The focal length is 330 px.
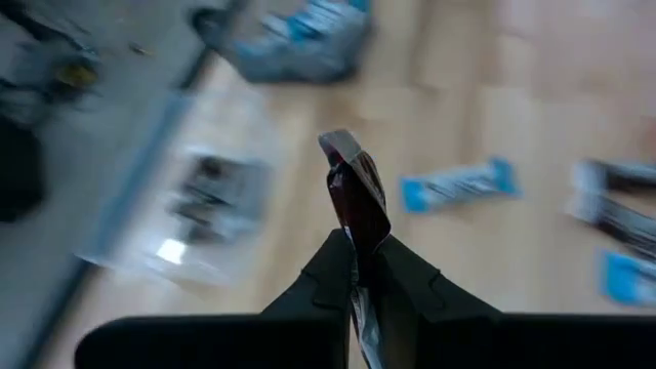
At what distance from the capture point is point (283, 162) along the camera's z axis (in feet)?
1.259

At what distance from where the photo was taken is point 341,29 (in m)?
0.418

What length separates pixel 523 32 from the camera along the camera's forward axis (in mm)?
366

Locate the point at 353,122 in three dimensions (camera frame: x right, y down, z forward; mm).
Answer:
(25, -74, 380)

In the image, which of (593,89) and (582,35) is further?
(582,35)

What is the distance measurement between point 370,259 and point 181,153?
1.371ft

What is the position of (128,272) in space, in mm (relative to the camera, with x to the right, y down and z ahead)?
(-231, 97, 377)

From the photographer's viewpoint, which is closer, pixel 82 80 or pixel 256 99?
pixel 256 99

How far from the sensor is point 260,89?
18.02 inches

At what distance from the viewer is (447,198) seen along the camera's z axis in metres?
0.297

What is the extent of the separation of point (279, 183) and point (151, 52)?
2.459m

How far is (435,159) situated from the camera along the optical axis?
0.326m

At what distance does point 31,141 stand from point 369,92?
2575 millimetres

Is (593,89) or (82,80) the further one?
(82,80)

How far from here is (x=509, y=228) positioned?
0.903 feet

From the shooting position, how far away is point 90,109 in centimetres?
218.9

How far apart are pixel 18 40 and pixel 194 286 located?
379.6cm

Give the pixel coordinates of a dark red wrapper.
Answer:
(354, 190)
